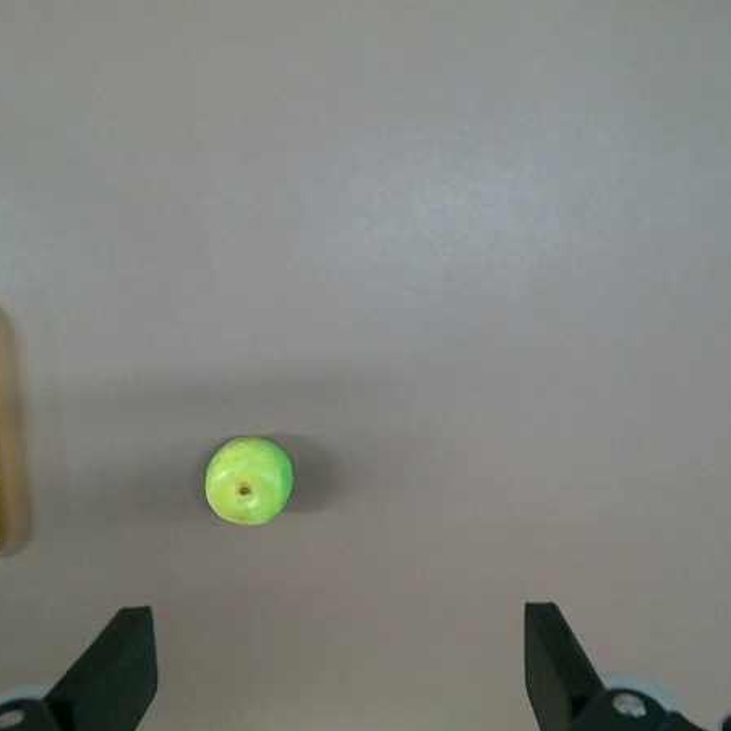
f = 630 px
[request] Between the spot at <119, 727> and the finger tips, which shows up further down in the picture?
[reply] The spot at <119, 727>.
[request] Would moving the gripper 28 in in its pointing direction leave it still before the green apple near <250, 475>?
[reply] No.
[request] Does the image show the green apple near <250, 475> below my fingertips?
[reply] No.
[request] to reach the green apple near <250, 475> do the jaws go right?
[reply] No.
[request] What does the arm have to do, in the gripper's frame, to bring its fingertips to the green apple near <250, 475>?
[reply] Left 4.1 in, down 2.6 in, forward 15.7 in.
